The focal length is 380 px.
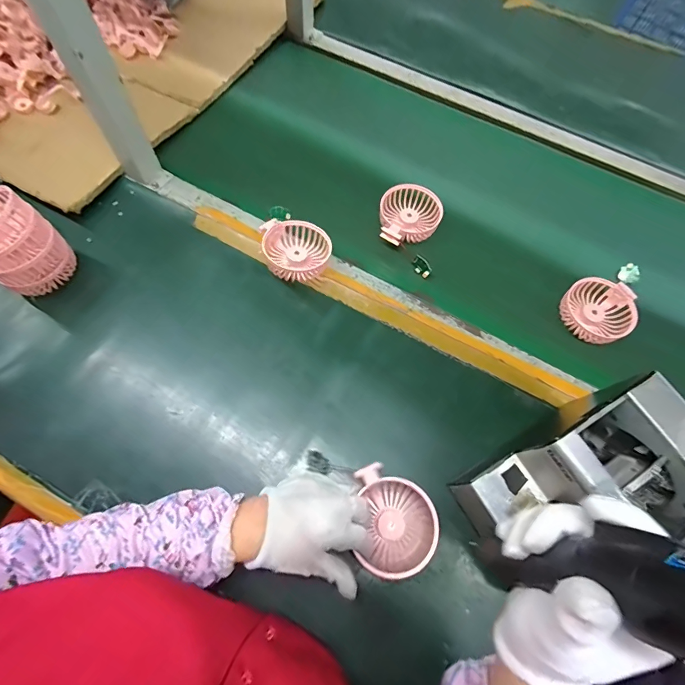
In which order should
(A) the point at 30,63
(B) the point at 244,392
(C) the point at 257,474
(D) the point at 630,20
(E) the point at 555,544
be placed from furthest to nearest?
(D) the point at 630,20
(A) the point at 30,63
(B) the point at 244,392
(C) the point at 257,474
(E) the point at 555,544

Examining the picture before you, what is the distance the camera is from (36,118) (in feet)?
1.985

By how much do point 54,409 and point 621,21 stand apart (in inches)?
101.16

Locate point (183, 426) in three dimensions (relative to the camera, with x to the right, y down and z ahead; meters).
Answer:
(-0.184, 0.098, 0.448)

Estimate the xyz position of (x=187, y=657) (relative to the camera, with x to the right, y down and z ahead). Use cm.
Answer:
(-9.4, 19.2, 23.4)

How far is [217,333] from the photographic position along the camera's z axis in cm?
49.6

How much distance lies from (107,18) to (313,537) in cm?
91.2

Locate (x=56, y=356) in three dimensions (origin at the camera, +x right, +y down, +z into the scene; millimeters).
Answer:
(-353, 17, 479)

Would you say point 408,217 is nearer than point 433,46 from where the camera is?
Yes

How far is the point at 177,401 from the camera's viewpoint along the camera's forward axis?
0.457m

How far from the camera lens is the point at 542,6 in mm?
804

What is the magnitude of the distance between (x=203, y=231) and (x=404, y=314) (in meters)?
0.309

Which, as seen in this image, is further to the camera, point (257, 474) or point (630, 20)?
point (630, 20)

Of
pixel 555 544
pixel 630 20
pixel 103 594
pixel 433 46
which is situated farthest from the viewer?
pixel 630 20

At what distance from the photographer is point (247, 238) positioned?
1.798ft

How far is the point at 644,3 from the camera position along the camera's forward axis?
1.680m

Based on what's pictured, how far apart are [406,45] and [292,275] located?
0.593m

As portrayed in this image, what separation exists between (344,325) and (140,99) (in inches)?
20.16

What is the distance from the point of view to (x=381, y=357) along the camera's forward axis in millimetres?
476

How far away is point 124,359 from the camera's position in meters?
0.476

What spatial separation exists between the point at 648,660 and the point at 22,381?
60.5 cm

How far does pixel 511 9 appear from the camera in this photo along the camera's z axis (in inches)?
32.21

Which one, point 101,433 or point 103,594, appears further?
point 101,433
